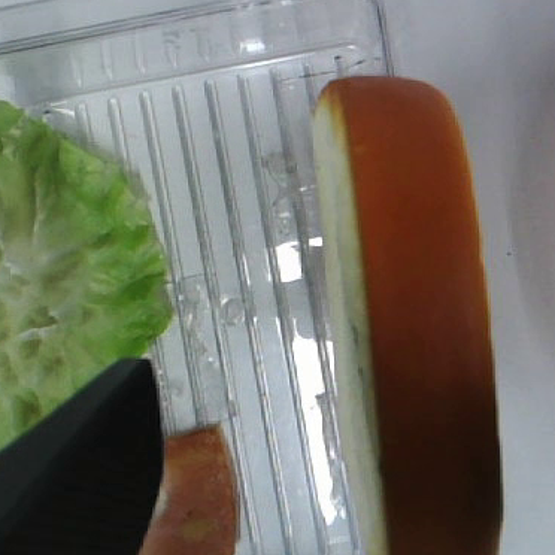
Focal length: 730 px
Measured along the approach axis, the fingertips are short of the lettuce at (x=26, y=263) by four inches.
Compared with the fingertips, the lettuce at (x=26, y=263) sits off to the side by four inches to the left.
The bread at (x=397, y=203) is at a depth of four inches.
